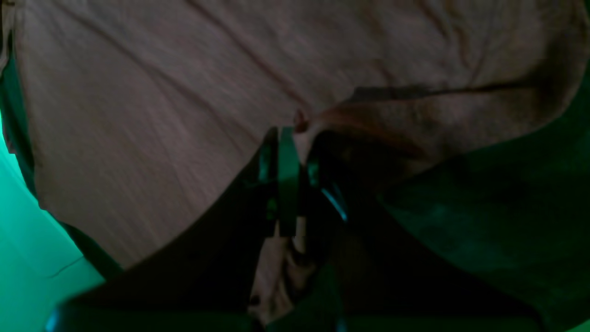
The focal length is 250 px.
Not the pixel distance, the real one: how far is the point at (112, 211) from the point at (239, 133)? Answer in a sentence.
The distance separating the point at (112, 211) and the point at (239, 133) is roughly 0.335 metres.
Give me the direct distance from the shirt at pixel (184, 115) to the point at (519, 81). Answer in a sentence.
The real-world distance between the shirt at pixel (184, 115) and the point at (519, 81) is approximately 0.206 metres.
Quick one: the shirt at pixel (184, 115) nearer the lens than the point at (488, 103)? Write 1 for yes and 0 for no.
0
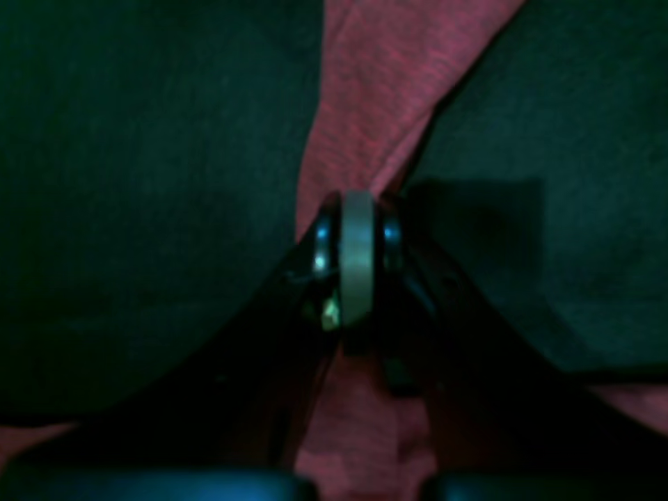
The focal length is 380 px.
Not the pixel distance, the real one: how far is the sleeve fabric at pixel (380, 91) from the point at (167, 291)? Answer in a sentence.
The distance separating the sleeve fabric at pixel (380, 91) and the point at (167, 291) is roughly 0.104 metres.
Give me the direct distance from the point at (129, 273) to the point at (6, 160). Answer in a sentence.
The real-world distance between the point at (129, 273) and the point at (6, 160) is approximately 0.064 metres.
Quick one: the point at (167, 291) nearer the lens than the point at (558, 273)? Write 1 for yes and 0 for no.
0
